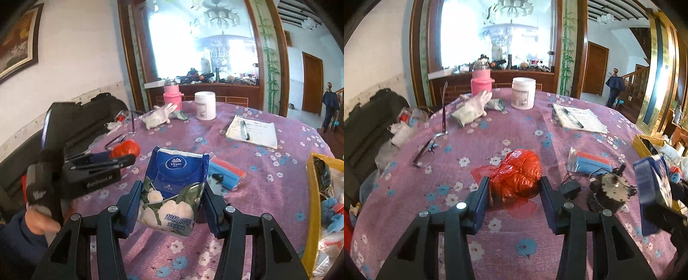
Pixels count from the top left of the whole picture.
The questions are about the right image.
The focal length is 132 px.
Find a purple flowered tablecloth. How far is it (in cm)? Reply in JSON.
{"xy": [507, 120], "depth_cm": 38.8}
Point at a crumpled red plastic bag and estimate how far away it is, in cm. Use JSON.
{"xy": [518, 172], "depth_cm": 10.6}
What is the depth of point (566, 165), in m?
0.237
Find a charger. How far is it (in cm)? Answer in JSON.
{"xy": [570, 189], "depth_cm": 18.1}
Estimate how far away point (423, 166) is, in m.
0.221
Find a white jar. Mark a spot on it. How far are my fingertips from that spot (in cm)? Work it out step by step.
Where the fingertips would meet: at (515, 180), depth ≈ 13.1 cm
White jar: at (523, 96), depth ≈ 43.1 cm
Ahead = object depth − fingertip depth = 43.1 − 13.1 = 30.0 cm
Right of the fingertips ≈ 2.8 cm
Down from the fingertips ≈ -20.3 cm
Straight-line distance = √(ahead² + right² + down²) = √(30.0² + 2.8² + (-20.3)²) = 36.3 cm
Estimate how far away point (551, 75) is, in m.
1.001
